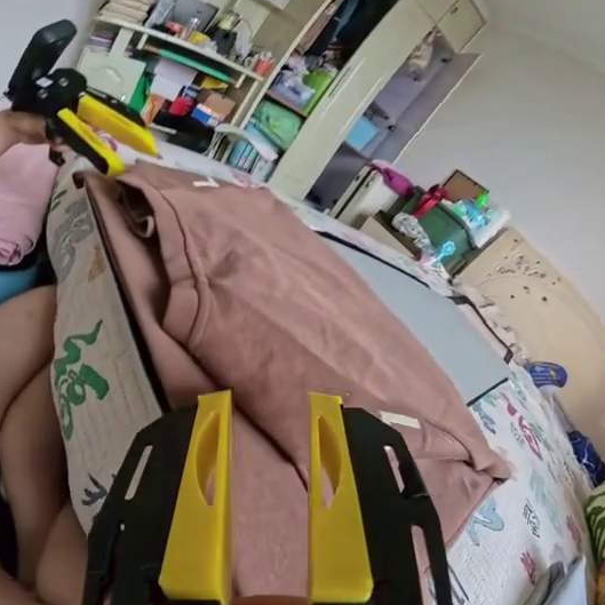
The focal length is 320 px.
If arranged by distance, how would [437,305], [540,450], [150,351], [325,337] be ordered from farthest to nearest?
[437,305] → [540,450] → [325,337] → [150,351]

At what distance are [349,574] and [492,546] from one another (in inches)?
18.96

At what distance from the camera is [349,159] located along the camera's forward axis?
397.0cm

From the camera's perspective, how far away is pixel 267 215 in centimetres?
65.1

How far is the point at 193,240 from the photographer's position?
0.35 meters

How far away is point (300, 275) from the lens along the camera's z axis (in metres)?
0.47

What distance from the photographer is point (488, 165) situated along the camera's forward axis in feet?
9.96

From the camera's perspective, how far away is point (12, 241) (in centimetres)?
53.2

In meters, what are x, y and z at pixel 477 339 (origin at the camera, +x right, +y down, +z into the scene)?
(0.859, 0.132, 1.478)

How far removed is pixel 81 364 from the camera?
31.3 centimetres

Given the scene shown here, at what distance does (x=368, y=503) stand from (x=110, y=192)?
515mm

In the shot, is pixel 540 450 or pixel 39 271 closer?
pixel 39 271

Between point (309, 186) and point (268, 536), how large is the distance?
156.84 inches

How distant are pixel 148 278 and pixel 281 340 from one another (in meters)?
0.15

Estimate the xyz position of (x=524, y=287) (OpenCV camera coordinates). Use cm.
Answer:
(200.1, -26.1, 263.6)

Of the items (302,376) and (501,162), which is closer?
(302,376)

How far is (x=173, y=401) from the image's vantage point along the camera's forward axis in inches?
8.52

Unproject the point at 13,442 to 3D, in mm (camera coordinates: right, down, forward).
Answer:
(-532, 214, 400)

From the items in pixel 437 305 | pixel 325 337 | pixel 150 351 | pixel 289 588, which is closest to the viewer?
pixel 289 588

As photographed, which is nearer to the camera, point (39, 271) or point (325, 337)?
point (325, 337)

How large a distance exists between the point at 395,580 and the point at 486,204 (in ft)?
11.89

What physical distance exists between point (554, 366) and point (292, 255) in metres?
2.83

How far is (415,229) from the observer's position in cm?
282.3
